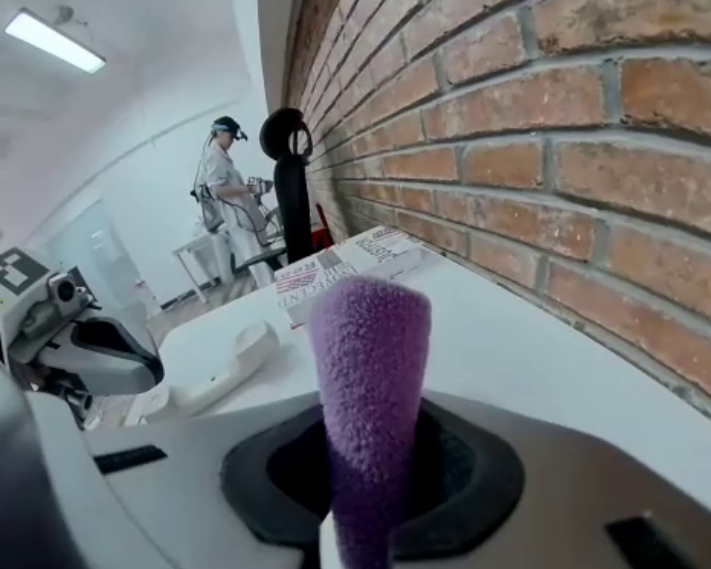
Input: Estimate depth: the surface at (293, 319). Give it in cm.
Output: Depth: 34.3 cm.
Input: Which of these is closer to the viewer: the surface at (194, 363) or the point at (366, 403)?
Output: It looks like the point at (366, 403) is nearer.
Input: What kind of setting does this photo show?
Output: It shows an indoor room with white walls on one side and a brick wall on the other.
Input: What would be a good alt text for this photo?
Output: A gripper holds a fuzzy purple object over a white table while a person in light clothing stands in the background.
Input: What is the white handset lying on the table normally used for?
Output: Making phone calls
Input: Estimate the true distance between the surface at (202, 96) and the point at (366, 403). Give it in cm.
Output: The distance is about 357.0 cm.
